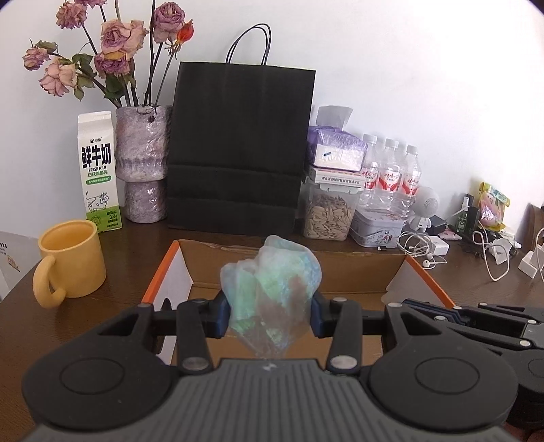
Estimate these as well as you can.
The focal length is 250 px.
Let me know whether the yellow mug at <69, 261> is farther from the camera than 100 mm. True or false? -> true
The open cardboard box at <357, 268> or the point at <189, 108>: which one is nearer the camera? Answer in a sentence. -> The open cardboard box at <357, 268> is closer to the camera.
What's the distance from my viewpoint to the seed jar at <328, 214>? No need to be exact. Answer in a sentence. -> That's 488 mm.
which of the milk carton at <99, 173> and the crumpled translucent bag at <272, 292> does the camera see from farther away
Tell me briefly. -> Looks like the milk carton.
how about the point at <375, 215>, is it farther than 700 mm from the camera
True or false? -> false
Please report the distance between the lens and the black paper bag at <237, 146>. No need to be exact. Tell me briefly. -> About 436 mm.
